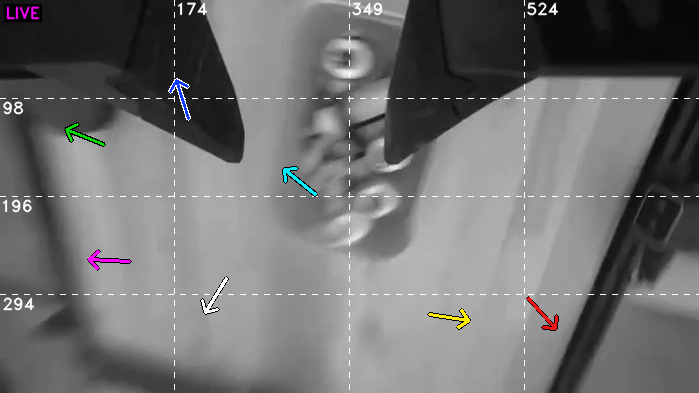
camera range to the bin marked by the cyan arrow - 35 centimetres.
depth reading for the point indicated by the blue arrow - 7 centimetres.
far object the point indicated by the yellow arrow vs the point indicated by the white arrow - The point indicated by the white arrow.
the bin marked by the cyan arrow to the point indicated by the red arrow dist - 34 centimetres.
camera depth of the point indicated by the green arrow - 43 centimetres.
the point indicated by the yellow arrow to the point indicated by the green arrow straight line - 54 centimetres.
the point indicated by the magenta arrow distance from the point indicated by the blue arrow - 62 centimetres.
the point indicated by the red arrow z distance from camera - 38 centimetres.
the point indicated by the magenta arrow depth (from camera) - 55 centimetres.
